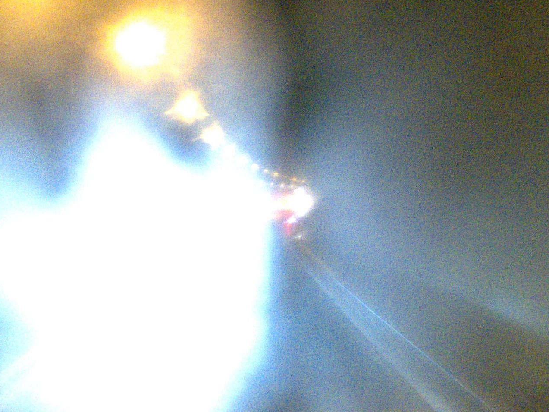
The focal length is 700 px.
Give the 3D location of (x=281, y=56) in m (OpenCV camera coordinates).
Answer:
(0.18, -3.62, 17.67)

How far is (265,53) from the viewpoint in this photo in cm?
1731

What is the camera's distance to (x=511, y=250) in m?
8.53

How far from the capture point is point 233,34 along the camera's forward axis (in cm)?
1553

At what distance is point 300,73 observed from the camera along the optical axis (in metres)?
20.2

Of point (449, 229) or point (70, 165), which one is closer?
point (449, 229)

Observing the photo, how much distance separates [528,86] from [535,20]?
2.61 feet

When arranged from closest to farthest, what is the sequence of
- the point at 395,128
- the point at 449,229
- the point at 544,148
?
the point at 544,148 < the point at 449,229 < the point at 395,128

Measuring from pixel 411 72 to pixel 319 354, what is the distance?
6965 millimetres

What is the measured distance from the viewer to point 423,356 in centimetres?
681

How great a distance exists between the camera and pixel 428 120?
11874 millimetres

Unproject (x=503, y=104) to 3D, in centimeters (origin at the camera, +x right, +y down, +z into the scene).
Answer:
(287, -122, 889)

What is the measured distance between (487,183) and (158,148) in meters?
35.9

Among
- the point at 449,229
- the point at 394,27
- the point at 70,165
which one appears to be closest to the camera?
the point at 449,229

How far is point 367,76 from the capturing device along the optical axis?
16.3 metres

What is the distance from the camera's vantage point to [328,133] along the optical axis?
87.9ft

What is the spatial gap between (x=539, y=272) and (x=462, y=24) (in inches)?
146

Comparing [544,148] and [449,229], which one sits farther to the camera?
[449,229]

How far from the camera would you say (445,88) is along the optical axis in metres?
11.0

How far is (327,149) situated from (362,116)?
10.2 m

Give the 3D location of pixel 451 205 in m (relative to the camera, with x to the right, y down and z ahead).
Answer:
(2.77, -0.01, 11.04)

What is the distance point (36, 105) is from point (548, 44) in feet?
58.3

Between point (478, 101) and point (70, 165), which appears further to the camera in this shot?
point (70, 165)
